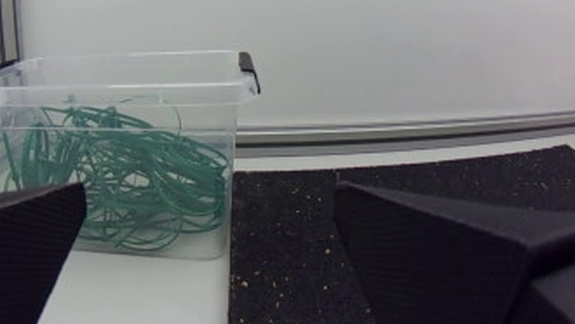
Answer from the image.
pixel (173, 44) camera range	57.2 cm
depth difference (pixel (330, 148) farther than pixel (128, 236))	27.7 cm
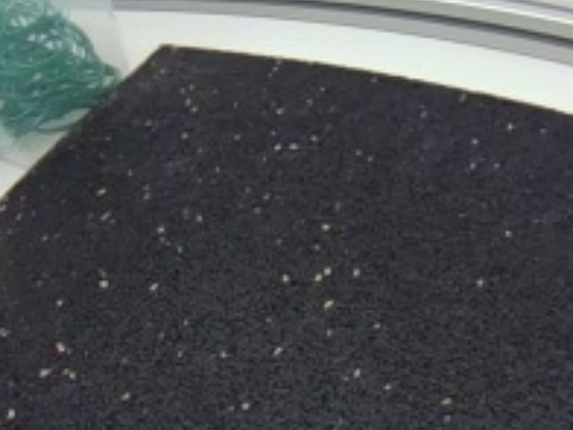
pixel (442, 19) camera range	54.2 cm
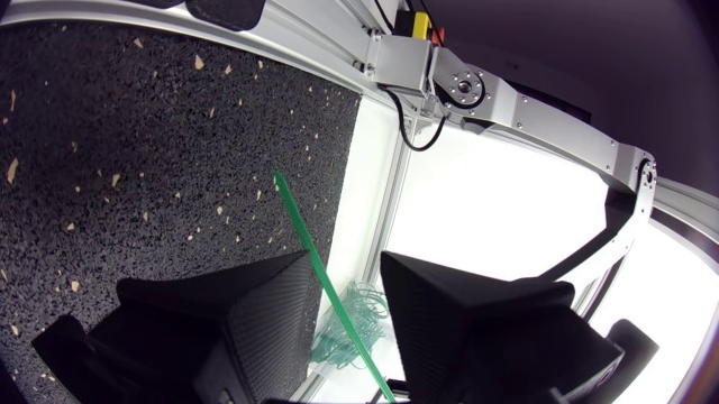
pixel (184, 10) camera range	6.3 cm
